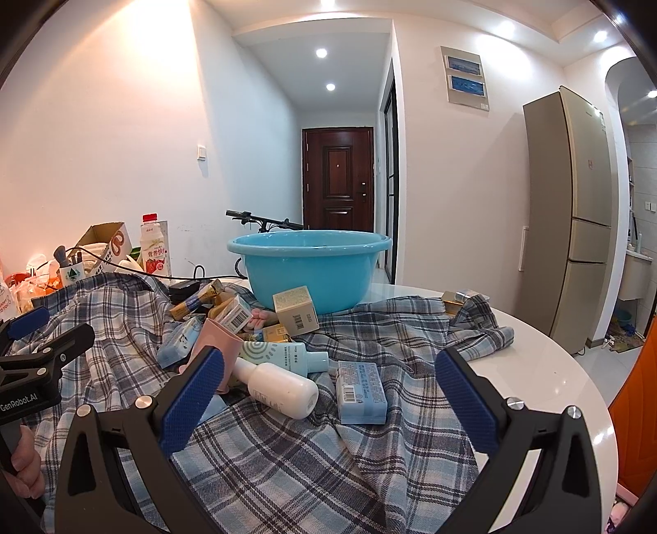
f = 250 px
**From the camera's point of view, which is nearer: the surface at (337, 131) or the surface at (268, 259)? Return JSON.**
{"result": "surface at (268, 259)"}

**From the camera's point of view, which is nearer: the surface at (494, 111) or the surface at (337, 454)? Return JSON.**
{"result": "surface at (337, 454)"}

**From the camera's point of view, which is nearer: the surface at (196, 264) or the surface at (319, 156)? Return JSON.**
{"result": "surface at (196, 264)"}

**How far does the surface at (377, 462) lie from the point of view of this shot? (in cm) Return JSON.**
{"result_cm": 14.4}

